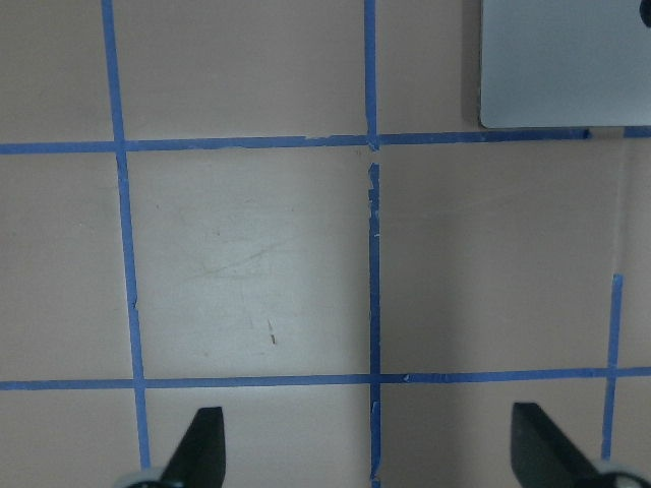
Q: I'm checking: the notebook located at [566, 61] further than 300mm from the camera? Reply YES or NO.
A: YES
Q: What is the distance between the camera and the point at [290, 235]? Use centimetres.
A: 46.1
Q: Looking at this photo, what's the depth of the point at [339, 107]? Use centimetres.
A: 44.3
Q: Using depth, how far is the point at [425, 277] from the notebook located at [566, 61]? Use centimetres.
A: 23.5
